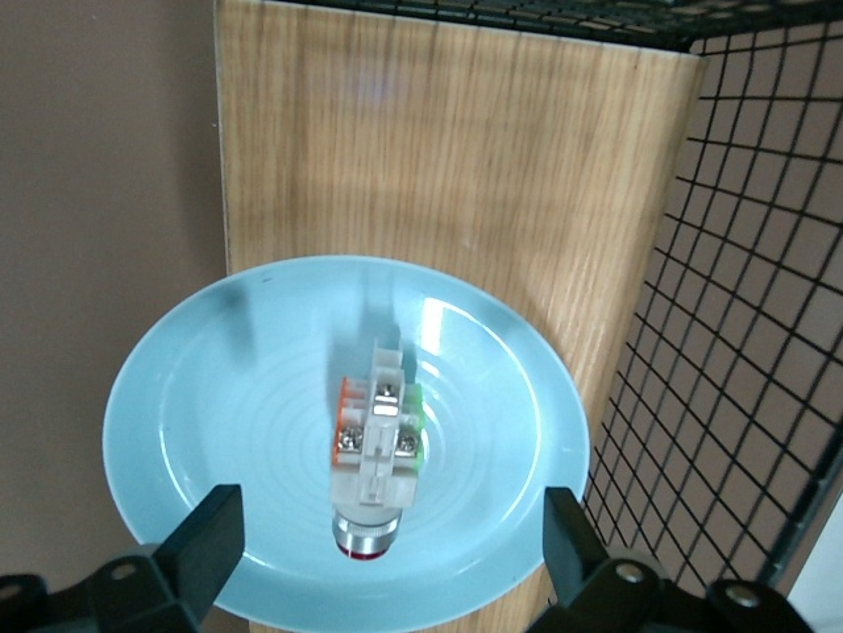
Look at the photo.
[request] Give a pixel on the button, and its distance along the optical axis in inches.
[reply] column 377, row 447, 6.7 inches
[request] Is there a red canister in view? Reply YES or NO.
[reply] NO
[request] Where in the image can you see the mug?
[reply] I can't spot any mug.
